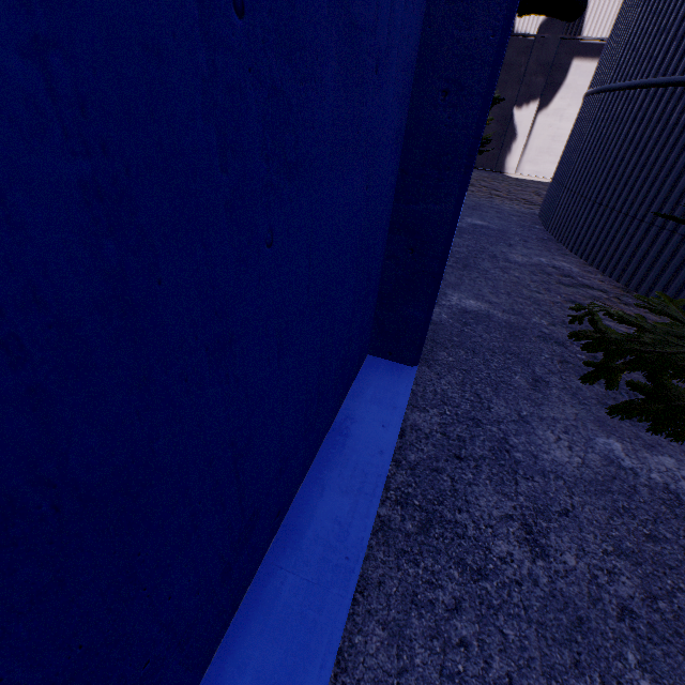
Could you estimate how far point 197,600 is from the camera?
1.19 meters

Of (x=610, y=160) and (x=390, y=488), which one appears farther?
(x=610, y=160)

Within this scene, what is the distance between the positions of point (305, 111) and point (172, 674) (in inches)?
73.6

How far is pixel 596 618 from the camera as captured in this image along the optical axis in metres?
1.79

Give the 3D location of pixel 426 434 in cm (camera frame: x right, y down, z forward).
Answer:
(66, 72, 271)

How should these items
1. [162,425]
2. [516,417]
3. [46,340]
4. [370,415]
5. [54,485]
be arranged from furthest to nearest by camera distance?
[516,417] → [370,415] → [162,425] → [54,485] → [46,340]

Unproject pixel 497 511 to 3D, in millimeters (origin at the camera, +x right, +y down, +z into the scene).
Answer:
(1005, 1096, 2227)

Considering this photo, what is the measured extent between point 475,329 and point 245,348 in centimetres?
362

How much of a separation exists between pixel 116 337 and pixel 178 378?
21 cm

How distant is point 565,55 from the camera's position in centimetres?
1414

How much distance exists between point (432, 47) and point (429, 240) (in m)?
1.16

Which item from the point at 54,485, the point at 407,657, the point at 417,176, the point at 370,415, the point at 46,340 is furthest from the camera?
the point at 370,415

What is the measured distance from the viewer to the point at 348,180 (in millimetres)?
1522

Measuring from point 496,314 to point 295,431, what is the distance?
3.63 m

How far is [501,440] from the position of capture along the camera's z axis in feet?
8.93

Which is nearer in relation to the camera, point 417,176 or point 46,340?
point 46,340

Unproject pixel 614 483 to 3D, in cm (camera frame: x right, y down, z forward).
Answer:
(198, 102, 249)

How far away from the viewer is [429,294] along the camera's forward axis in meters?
2.89

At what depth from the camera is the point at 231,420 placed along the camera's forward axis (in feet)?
3.54

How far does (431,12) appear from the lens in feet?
6.55

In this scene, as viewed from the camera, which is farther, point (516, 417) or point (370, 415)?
point (516, 417)

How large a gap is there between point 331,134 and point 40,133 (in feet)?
3.27

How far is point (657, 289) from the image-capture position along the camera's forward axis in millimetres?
5219
